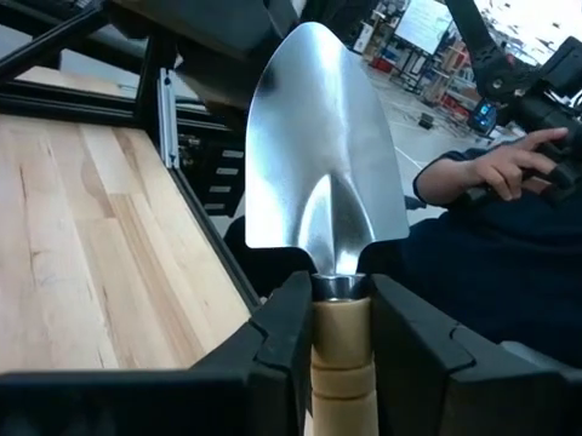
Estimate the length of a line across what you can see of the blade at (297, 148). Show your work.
Real size ≈ 4.6 cm
Opposite edges: (246, 148), (393, 148)
Size in pixels = 393 - 246 = 147 px
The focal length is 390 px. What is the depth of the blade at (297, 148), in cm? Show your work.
Distance = focal length * real size / size in pixels = 390 * 4.6 / 147 = 12.2 cm
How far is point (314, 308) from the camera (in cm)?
10.2
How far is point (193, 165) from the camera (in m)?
0.764
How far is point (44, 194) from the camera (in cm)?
44.2
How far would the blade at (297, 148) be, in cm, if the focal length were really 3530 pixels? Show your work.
Distance = focal length * real size / size in pixels = 3530 * 4.6 / 147 = 110.5 cm
